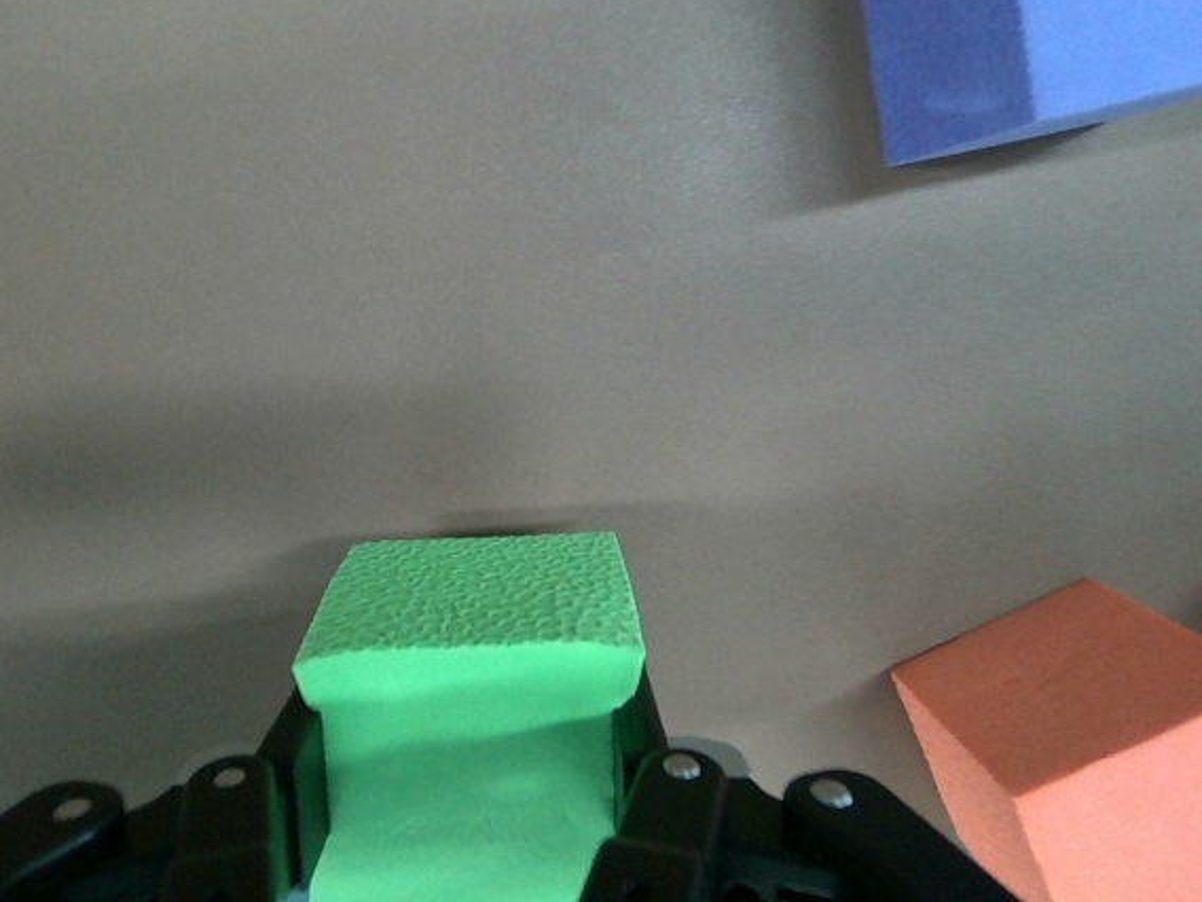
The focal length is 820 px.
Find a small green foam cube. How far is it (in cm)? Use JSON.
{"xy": [466, 668], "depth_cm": 13.2}
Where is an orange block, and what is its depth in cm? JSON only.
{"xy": [1059, 712], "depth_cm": 18.9}
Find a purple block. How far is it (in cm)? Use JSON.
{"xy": [1035, 11], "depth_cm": 14.9}
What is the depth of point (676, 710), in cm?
22.9
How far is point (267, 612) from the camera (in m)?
0.22
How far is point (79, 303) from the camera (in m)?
0.21
